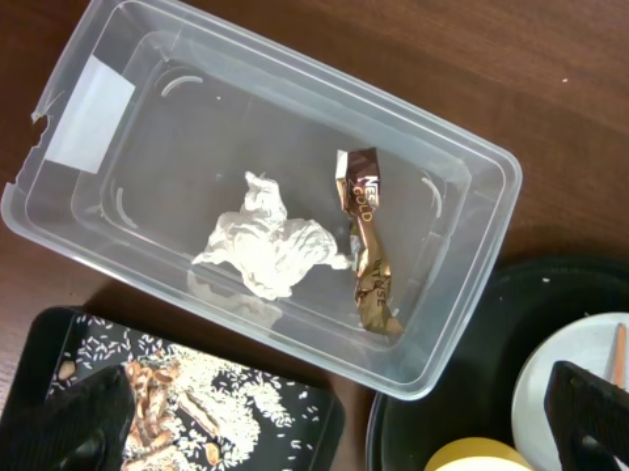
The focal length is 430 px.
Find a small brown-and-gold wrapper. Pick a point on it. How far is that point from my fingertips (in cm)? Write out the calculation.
Where the fingertips would meet: at (339, 387), depth ≈ 9.5 cm
Small brown-and-gold wrapper: at (358, 170), depth ≈ 34.7 cm
Forward = object depth - fingertip depth = 34.7 - 9.5 = 25.2 cm
Right of the fingertips ≈ 1.3 cm
Down from the fingertips ≈ -8.7 cm
Distance = √(forward² + right² + down²) = √(25.2² + 1.3² + (-8.7)²) = 26.7 cm
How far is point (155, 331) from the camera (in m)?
0.385
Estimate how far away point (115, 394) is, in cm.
8.9
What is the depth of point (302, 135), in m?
0.384
